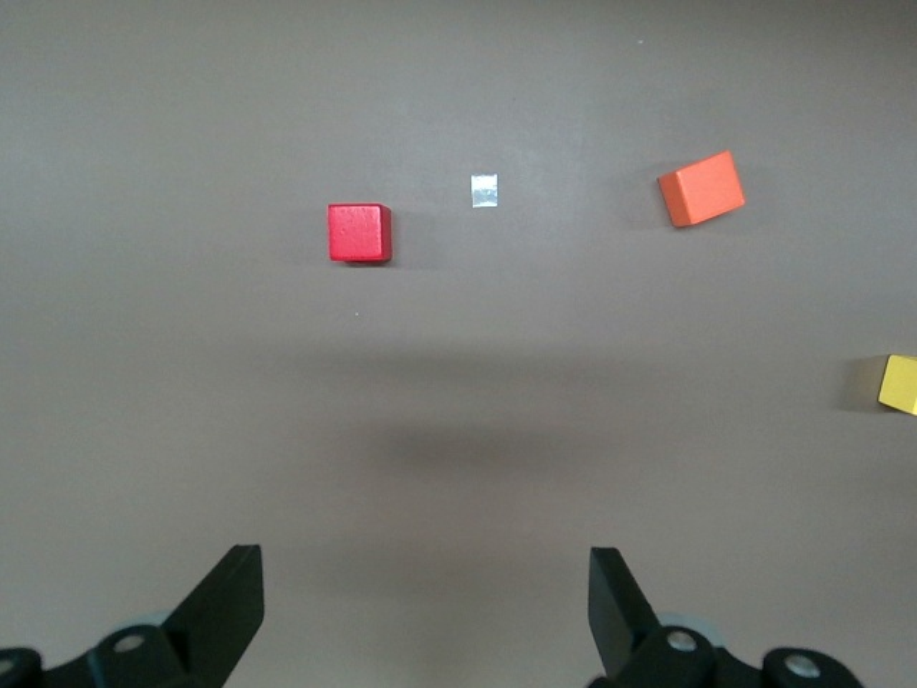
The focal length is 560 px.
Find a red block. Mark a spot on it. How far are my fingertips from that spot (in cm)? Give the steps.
Where the fingertips would meet: pixel (428, 560), depth ≈ 16.4 cm
Red block: pixel (358, 225), depth ≈ 49.6 cm
Ahead = object depth - fingertip depth = 49.6 - 16.4 = 33.2 cm
Right of the fingertips ≈ -8.3 cm
Down from the fingertips ≈ -17.3 cm
Distance = √(ahead² + right² + down²) = √(33.2² + (-8.3)² + (-17.3)²) = 38.3 cm
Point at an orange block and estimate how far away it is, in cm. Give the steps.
Position in the image: (702, 189)
Edge pixels: (692, 163), (713, 216)
Size in the image = √((713 - 692)² + (216 - 163)²) = 57 px
Actual size ≈ 4.9 cm
Depth = focal length × actual size / size in the image = 560 × 4.9 / 57 = 48.1 cm
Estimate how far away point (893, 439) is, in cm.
56.1
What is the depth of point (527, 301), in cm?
54.6
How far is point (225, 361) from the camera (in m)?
0.57
